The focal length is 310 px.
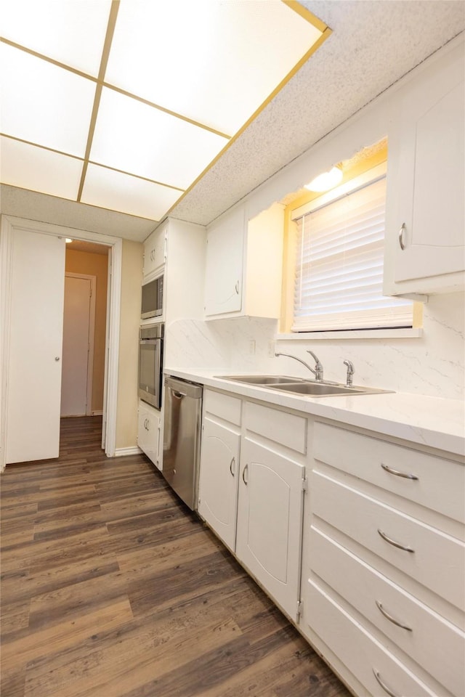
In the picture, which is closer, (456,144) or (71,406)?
(456,144)

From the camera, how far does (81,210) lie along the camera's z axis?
8.60 feet

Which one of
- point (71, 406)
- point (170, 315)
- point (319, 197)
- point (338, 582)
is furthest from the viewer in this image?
point (71, 406)

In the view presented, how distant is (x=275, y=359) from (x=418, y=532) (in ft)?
5.16

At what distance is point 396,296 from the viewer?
1251mm

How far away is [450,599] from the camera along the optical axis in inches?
28.1

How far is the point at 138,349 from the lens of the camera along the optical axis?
3.29 meters

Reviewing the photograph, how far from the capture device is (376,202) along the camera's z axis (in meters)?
1.73

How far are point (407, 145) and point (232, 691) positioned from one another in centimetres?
197

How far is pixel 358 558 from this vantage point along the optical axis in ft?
3.07

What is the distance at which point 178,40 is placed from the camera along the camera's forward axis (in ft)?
3.72

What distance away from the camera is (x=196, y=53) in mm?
1181

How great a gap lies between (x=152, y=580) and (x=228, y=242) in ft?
7.19

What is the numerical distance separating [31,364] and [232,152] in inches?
99.4

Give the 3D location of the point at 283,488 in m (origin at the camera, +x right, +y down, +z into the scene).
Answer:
(0.20, 0.56, 1.25)

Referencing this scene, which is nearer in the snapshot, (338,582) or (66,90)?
(338,582)

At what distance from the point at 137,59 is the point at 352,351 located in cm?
162

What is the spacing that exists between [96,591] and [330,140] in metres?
2.41

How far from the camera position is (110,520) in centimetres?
200

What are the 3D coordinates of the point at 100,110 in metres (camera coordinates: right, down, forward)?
(-0.64, -1.15, 1.51)

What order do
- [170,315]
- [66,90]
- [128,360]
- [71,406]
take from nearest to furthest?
[66,90] < [170,315] < [128,360] < [71,406]

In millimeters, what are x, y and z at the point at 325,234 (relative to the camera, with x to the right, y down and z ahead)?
(612, -756, 2070)
